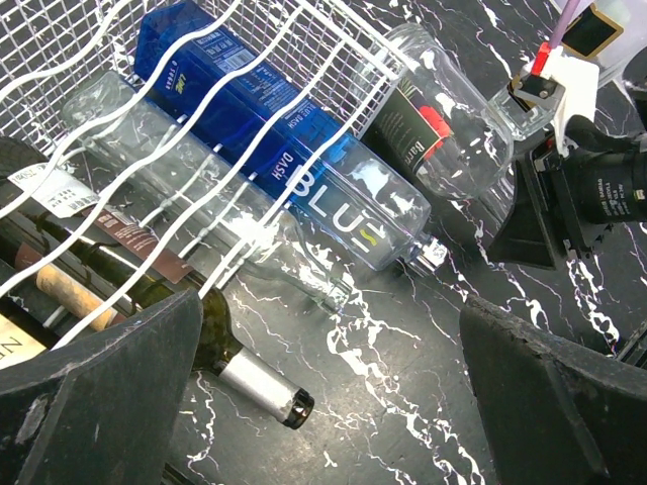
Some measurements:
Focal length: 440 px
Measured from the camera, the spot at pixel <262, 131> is 11.8 inches away.
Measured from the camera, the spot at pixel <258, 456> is 13.8 inches away.
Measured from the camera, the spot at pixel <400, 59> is 12.3 inches away.
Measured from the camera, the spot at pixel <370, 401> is 15.2 inches away.
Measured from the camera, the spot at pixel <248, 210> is 13.3 inches away.
